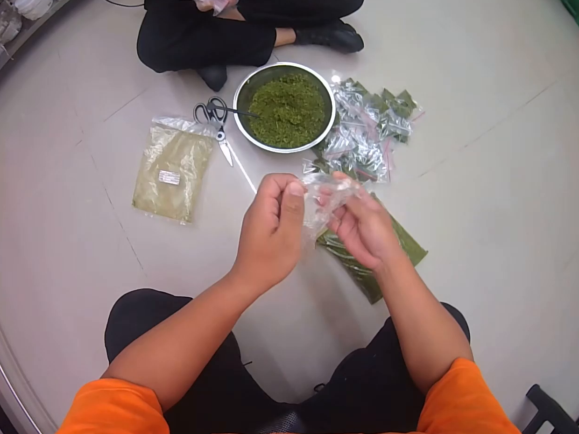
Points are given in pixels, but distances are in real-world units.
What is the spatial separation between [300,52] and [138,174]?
0.55 metres

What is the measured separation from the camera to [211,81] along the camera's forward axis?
63.4 cm

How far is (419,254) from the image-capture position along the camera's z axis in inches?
25.38

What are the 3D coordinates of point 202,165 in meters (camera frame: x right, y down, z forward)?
(-0.208, -0.126, 0.672)

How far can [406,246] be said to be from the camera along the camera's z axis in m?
0.65

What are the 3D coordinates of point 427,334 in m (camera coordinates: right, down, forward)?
(0.204, 0.161, 0.354)

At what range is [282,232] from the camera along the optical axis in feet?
0.94

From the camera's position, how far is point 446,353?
33.2 cm

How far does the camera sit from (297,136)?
2.182 feet

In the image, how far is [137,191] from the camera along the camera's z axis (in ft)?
2.22

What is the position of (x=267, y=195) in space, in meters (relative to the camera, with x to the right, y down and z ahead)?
(-0.022, -0.022, 0.302)

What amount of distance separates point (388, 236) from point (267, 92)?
0.45 m

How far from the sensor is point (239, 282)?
0.29 meters

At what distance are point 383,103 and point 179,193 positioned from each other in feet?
1.85

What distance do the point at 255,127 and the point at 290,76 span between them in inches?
6.29

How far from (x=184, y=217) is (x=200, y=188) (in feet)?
0.28

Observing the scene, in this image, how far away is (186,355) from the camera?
0.899ft

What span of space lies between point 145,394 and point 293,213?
26.4 cm
